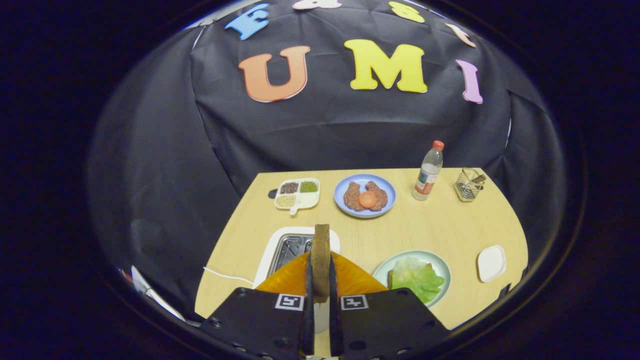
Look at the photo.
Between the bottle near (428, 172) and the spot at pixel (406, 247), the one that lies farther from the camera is the bottle near (428, 172).
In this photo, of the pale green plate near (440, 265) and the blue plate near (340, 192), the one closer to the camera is the pale green plate.
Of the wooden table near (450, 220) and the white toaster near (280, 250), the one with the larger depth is the wooden table.
